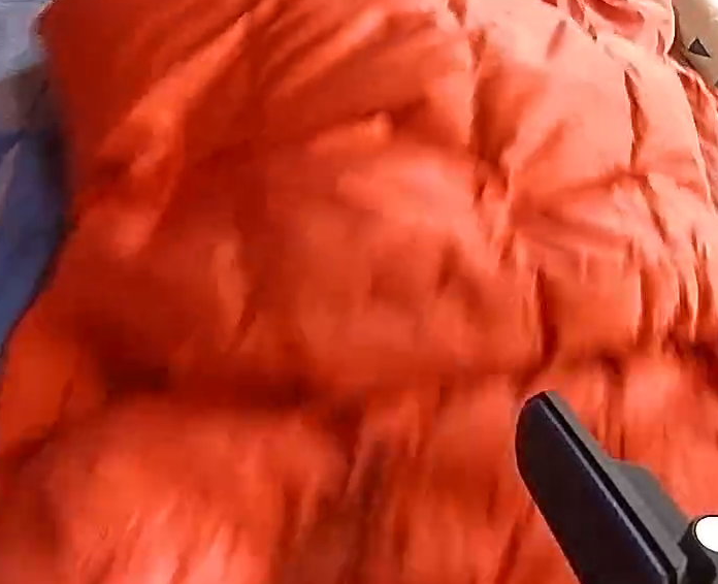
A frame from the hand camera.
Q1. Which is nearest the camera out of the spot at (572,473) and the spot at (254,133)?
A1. The spot at (572,473), by the look of it.

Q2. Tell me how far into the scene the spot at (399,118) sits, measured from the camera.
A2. Close to 18.1cm.

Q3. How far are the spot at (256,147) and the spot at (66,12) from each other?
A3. Looks like 9.9cm.

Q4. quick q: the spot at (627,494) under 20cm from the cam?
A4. yes

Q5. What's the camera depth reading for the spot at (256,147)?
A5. The spot at (256,147) sits about 17.7cm away.

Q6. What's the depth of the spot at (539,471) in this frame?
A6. Approximately 11.2cm.

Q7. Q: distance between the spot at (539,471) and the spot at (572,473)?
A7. The distance is about 1.2cm.

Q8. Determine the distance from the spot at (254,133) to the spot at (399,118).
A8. Roughly 4.2cm in a straight line.

